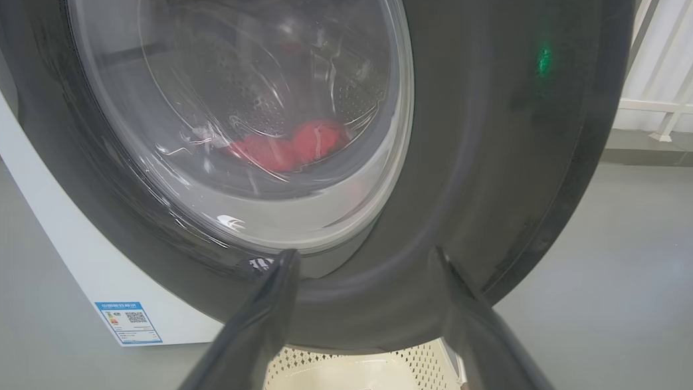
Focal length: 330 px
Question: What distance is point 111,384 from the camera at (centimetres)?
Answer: It's roughly 52.0 cm from the lens.

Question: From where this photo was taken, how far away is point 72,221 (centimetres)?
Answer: The depth is 41.5 cm.

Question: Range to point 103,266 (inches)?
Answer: 17.8 in.

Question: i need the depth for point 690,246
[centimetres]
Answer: 84.7 cm or so.

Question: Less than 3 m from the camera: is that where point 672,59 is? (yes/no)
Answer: yes

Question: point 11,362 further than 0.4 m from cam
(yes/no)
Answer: yes

